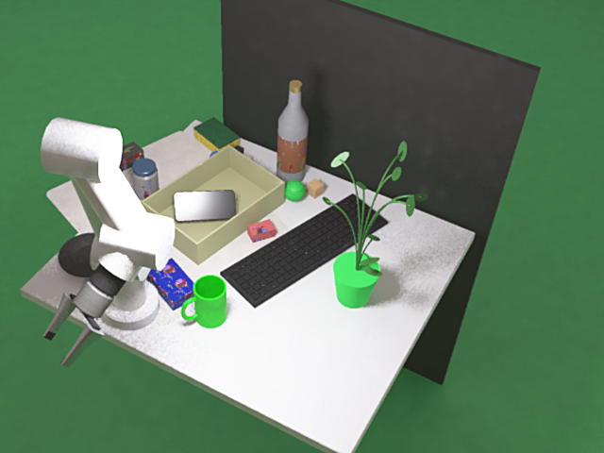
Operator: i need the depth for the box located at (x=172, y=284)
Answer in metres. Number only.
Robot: 1.94
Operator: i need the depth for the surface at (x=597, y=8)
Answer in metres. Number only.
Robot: 4.65
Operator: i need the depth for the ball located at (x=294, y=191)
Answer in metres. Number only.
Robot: 2.16
